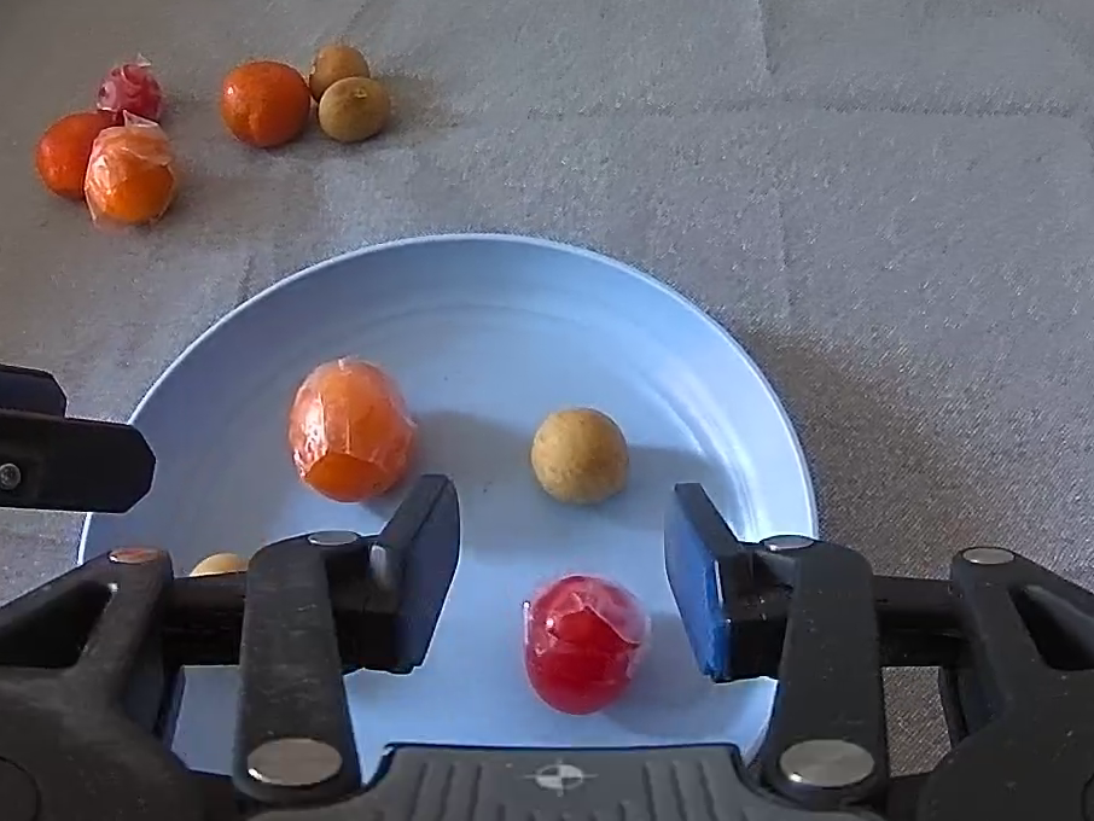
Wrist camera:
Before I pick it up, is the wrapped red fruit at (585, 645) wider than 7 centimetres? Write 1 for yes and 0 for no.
0
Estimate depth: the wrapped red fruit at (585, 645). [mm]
197 millimetres.
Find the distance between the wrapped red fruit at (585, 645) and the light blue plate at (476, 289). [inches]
4.9 inches.
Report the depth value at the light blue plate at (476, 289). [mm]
284 millimetres.
